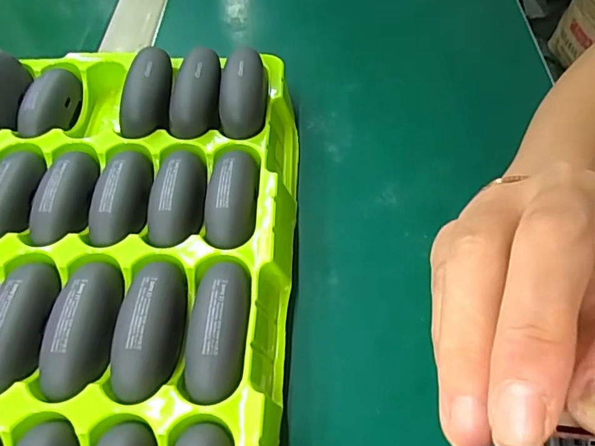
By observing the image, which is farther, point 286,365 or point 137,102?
point 137,102

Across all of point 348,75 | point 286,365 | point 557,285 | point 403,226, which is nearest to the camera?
point 557,285

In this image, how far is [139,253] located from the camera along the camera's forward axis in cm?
24.3

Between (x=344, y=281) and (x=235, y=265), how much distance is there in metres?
0.061

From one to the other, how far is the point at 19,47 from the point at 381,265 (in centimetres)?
81.0

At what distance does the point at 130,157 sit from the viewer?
0.282 metres

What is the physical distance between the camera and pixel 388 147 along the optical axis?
1.085 ft

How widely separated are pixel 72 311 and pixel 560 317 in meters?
0.192

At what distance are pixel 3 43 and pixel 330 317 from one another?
0.823 metres

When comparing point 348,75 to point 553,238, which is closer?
point 553,238

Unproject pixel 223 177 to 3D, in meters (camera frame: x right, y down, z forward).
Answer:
(-0.039, -0.024, 0.263)

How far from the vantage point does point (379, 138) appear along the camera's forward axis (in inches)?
13.20

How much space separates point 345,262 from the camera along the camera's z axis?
273mm

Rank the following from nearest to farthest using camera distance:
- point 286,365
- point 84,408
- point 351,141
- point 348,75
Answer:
point 84,408 → point 286,365 → point 351,141 → point 348,75

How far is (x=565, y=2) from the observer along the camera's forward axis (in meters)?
1.308

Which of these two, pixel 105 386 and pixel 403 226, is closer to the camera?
pixel 105 386

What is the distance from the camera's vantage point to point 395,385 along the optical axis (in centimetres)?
23.4

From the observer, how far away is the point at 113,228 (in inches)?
9.96

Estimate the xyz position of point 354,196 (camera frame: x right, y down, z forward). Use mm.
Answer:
(34, -16, 302)

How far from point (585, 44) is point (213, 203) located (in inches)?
45.95

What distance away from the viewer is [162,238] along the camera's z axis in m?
0.251

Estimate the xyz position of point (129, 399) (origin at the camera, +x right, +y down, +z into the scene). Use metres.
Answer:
(-0.069, 0.072, 0.204)

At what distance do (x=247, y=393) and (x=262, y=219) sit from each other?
0.288ft
